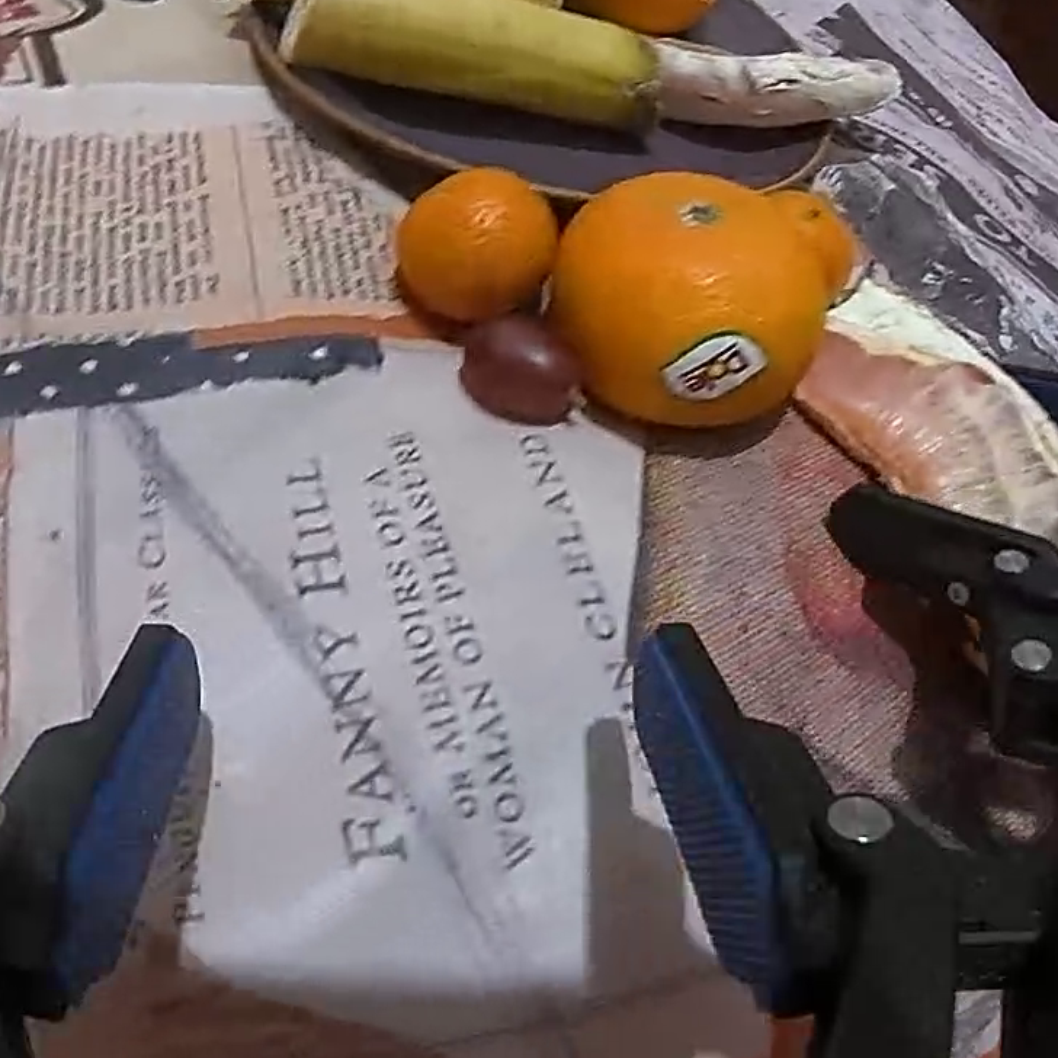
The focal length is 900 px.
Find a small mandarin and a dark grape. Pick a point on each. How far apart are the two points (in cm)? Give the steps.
Small mandarin: pixel (474, 244), depth ≈ 19.3 cm
Dark grape: pixel (515, 369), depth ≈ 18.6 cm
Gap across the image ≈ 2.9 cm
Depth gap = 19.3 - 18.6 = 0.7 cm
Straight-line distance = √(gap across the image² + depth gap²) = √(2.9² + 0.7²) = 3.0 cm
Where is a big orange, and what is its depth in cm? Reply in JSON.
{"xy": [689, 301], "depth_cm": 16.9}
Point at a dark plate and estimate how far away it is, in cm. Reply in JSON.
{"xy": [564, 141], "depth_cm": 25.6}
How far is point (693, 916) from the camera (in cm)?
12.4
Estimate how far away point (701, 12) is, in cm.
28.6
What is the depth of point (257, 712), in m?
0.139
